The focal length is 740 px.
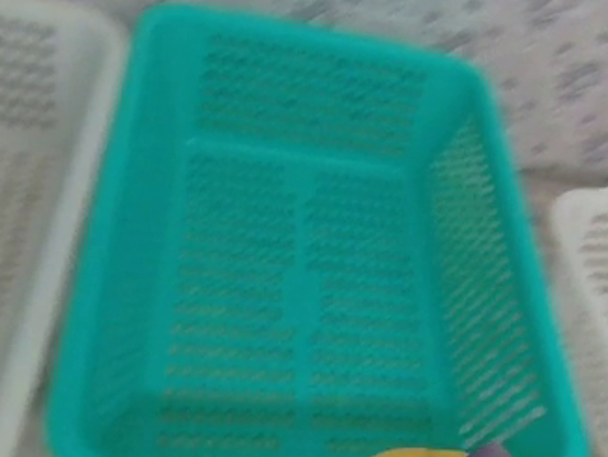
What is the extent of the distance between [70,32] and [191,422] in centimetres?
26.6

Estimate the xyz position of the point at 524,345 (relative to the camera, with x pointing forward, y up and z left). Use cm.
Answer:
(42.4, -7.0, -13.1)

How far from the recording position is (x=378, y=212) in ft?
1.924

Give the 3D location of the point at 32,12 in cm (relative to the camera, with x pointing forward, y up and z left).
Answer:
(50.7, 14.2, 17.5)

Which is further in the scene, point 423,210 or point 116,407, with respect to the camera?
point 423,210

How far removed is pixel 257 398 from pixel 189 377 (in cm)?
4.3

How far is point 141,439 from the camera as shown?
432 mm

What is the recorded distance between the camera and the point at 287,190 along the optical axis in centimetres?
58.3

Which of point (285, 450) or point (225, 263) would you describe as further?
point (225, 263)

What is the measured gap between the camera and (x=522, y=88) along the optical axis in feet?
2.009

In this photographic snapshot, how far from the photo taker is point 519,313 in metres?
0.435

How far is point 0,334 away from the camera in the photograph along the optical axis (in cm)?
46.2

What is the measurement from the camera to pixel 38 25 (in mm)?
511

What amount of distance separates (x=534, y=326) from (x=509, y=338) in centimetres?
2.3

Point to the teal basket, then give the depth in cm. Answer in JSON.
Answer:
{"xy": [504, 257], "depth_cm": 46.5}

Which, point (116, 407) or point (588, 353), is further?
point (588, 353)

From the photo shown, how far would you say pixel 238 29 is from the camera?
1.780ft

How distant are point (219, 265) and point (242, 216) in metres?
0.049
